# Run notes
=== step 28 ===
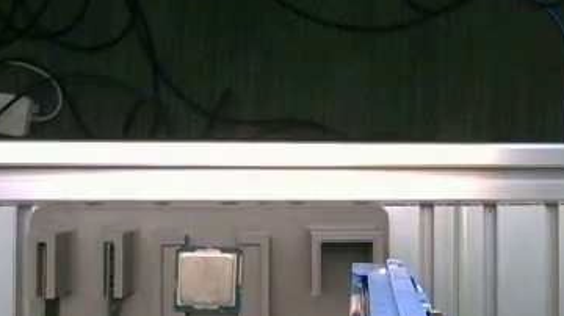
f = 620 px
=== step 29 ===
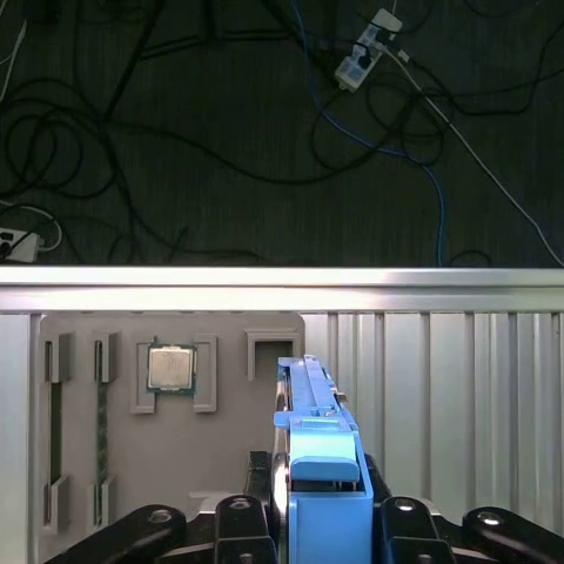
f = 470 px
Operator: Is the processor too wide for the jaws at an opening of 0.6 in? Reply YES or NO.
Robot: YES
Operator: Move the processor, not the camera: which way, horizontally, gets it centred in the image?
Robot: right
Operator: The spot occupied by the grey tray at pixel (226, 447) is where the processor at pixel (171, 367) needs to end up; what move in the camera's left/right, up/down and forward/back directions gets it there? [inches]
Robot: right: 1.6 in; down: 2.6 in; forward: 0.5 in
